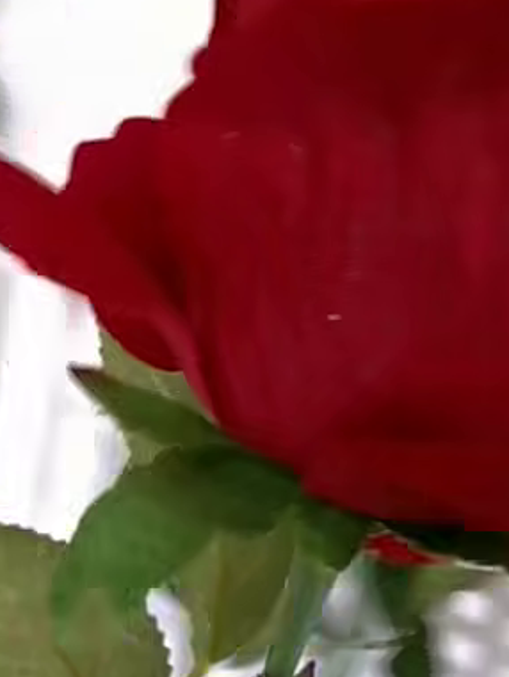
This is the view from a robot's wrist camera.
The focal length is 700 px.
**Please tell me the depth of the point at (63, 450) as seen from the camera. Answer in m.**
The distance from the camera to the point at (63, 450) is 0.32 metres.

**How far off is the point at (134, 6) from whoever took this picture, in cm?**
The point at (134, 6) is at a depth of 32 centimetres.

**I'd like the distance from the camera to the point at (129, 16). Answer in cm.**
The z-distance from the camera to the point at (129, 16) is 32 centimetres.

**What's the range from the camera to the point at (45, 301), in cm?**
The estimated depth of the point at (45, 301) from the camera is 31 centimetres.

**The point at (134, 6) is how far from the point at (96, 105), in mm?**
The distance of the point at (96, 105) from the point at (134, 6) is about 49 millimetres.

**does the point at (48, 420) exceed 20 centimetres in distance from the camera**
Yes

